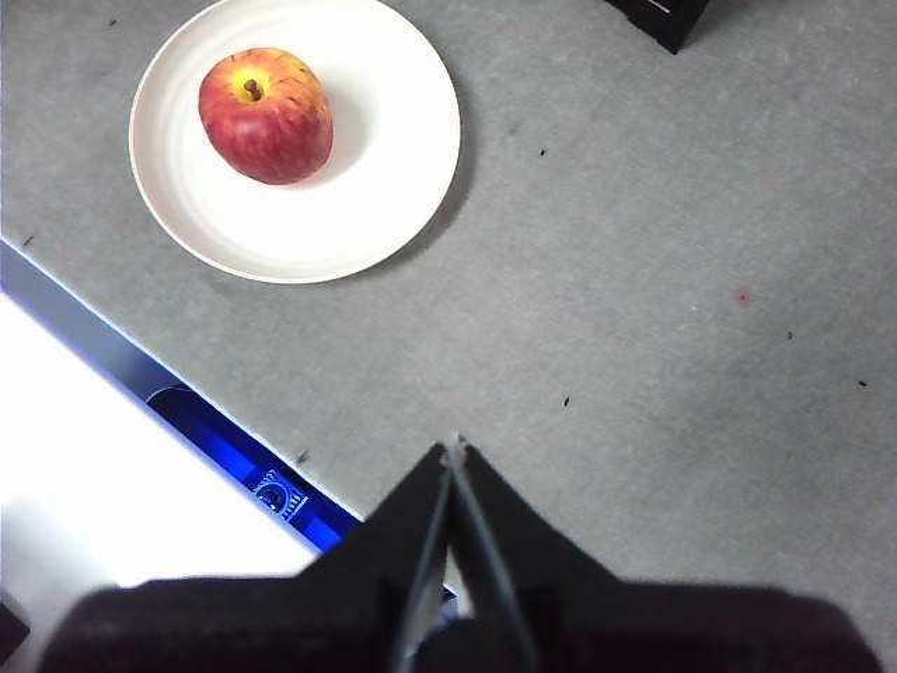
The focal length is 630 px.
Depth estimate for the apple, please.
Around 342 millimetres
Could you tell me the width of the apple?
Around 69 millimetres
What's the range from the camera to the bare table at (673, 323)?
Around 398 millimetres
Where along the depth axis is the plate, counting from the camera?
Around 408 millimetres
